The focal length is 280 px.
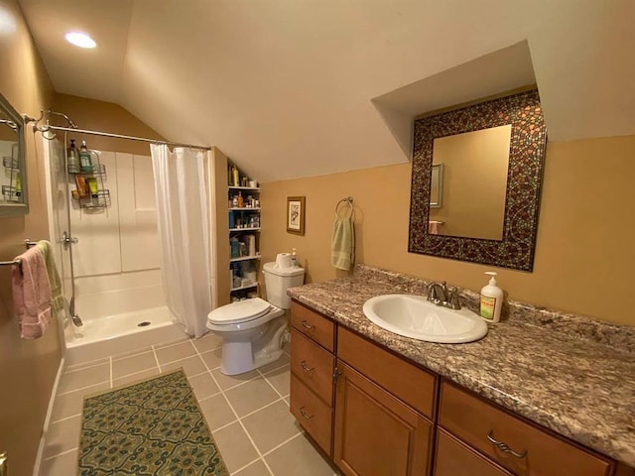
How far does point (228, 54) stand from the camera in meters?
1.49

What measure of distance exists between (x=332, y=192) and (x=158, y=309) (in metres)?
2.40

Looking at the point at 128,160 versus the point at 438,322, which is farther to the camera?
the point at 128,160

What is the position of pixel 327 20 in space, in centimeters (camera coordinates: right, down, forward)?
(4, -85, 108)

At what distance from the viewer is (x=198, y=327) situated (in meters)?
2.66

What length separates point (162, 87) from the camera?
2.15 m

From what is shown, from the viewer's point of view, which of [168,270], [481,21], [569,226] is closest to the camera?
[481,21]

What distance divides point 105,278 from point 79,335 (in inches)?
24.5

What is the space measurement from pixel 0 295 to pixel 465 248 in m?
1.94

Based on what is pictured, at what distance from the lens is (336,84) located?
136cm

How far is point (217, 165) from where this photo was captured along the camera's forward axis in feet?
8.61

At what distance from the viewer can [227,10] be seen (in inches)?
49.2

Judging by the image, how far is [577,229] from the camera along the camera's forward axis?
3.31 ft

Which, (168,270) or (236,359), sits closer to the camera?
(236,359)

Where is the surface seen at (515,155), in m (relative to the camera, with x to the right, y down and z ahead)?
(0.82, -0.34, 1.15)

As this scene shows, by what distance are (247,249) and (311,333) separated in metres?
1.80

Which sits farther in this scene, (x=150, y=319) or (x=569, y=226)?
(x=150, y=319)

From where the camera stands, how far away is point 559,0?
2.42ft

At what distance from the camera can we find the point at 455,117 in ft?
4.39

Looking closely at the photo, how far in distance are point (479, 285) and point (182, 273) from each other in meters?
2.39

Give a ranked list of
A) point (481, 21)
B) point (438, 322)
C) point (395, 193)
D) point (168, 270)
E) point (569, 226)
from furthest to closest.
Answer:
point (168, 270)
point (395, 193)
point (438, 322)
point (569, 226)
point (481, 21)

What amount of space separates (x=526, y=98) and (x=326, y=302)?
118 cm

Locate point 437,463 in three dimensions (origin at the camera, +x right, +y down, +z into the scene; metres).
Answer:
(0.38, 0.72, 0.88)
